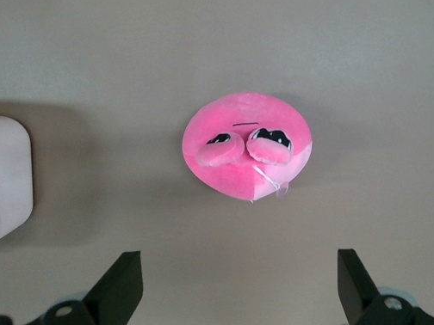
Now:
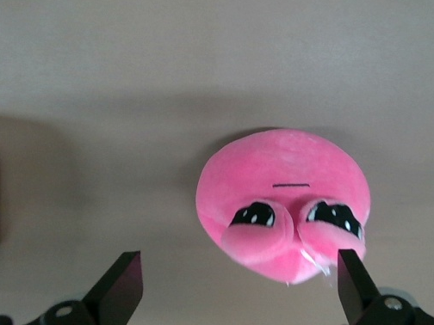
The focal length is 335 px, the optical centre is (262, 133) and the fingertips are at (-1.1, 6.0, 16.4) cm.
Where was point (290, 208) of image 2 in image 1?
[243, 136]
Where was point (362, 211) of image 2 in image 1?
[301, 145]
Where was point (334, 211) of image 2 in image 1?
[271, 133]
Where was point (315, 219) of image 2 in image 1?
[257, 137]
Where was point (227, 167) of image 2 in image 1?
[202, 118]
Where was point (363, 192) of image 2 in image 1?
[303, 131]
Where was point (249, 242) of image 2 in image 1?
[211, 151]
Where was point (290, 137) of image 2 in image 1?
[247, 96]
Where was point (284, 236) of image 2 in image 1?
[235, 146]
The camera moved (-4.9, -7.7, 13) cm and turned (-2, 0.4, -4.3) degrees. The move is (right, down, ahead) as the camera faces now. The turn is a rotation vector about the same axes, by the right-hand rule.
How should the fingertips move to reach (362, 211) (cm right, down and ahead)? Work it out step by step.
In image 1: (301, 145)
Lens distortion: small
With the camera's turn undone = (301, 145) rotated by (2, -0.4, 4.3) degrees = (298, 136)
Disparity in y = 136 − 211 = -75 px
Pixels from centre = 136 − 133 = 3 px
Depth = (focal length × move down − pixels from centre × move ahead) / disparity = (335 × (-7.7) − 3 × 13) / (-75) = (-2579.5 − 39) / (-75) = -2618.5 / (-75) = 34.9 cm
Right of the camera ≈ 10.6 cm
Down from the camera ≈ 8.2 cm
Offset = (right, down, depth) − fingertips = (10.6, 8.2, 34.9) − (-1.1, 6.0, 16.4) = (11.7, 2.2, 18.5) cm
Is that point where the fingertips would close? no
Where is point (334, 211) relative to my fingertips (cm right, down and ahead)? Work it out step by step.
In image 1: (271, 133)
Lens distortion: small
With the camera's turn undone = (271, 133) rotated by (2, -0.4, 4.3) degrees = (269, 122)
Disparity in y = 122 − 211 = -89 px
Pixels from centre = 122 − 133 = -11 px
Depth = (focal length × move down − pixels from centre × move ahead) / disparity = (335 × (-7.7) − (-11) × 13) / (-89) = (-2579.5 − (-143)) / (-89) = -2436.5 / (-89) = 27.4 cm
Right of the camera = (x − centre x) × depth / focal length = (334 − 262) × 27.4 / 335 = 5.9 cm
Down from the camera = (y − centre y) × depth / focal length = (211 − 133) × 27.4 / 335 = 6.4 cm
Offset = (right, down, depth) − fingertips = (5.9, 6.4, 27.4) − (-1.1, 6.0, 16.4) = (7.0, 0.4, 11.0) cm
Is that point where the fingertips would close? no
